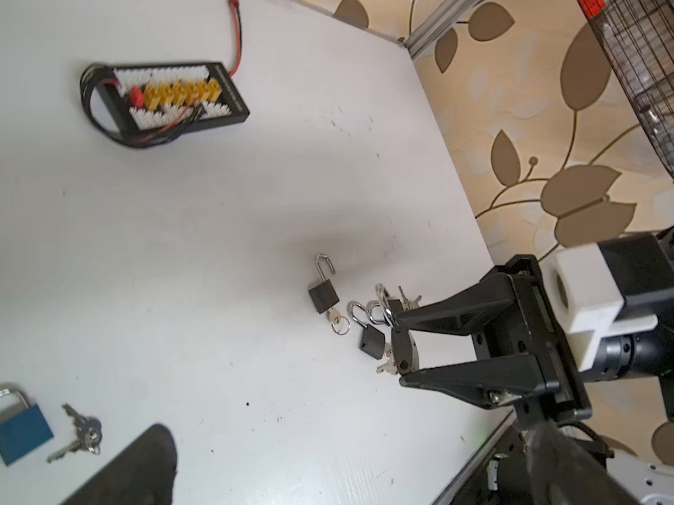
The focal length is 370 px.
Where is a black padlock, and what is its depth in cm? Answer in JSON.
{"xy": [324, 296], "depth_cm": 41.8}
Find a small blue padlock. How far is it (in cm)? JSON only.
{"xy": [23, 432], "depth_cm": 22.9}
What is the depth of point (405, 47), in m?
0.820
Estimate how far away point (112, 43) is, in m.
0.367
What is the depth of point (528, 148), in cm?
73.9
